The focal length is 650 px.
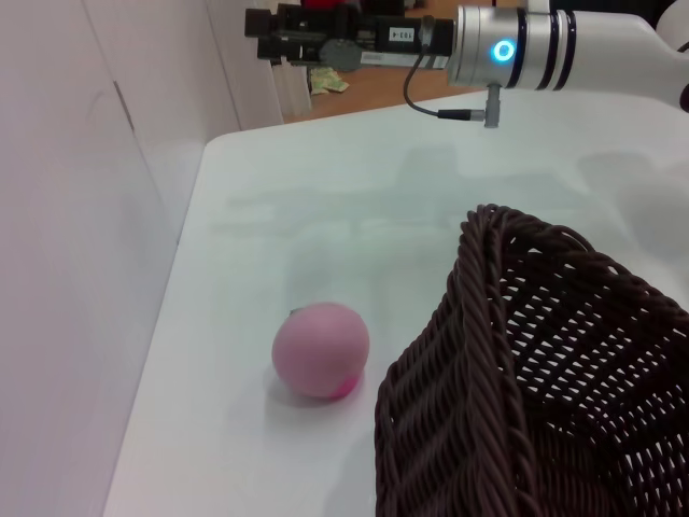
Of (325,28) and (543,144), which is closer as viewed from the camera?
(325,28)

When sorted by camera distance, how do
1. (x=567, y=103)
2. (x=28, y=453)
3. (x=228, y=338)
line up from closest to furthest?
(x=28, y=453) → (x=228, y=338) → (x=567, y=103)

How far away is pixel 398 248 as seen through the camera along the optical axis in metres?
0.553

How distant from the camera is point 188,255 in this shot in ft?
1.951

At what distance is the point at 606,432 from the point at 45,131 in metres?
0.372

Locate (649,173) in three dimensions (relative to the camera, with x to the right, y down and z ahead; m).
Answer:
(0.272, -0.076, 0.577)

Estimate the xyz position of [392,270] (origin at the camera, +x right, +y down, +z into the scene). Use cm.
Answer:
(4.5, 0.8, 53.2)

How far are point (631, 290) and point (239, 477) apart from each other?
0.249m

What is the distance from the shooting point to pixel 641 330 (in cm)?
33.5

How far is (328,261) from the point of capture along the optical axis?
556 mm

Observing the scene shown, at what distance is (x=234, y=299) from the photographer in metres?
0.535

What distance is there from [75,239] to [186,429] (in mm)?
143

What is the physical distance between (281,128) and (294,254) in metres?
0.246

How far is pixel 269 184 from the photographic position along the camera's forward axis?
2.193ft

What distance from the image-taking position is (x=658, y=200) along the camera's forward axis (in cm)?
54.7

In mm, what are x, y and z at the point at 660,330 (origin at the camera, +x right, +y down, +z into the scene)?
(160, 34, 328)

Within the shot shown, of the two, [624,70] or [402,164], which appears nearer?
[624,70]

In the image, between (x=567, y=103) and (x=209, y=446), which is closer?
(x=209, y=446)

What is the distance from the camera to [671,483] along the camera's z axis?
13.06 inches

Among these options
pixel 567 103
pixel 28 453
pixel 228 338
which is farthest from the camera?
pixel 567 103

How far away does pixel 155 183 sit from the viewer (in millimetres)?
580

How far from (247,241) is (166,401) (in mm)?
182

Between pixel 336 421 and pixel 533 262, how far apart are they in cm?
16.8
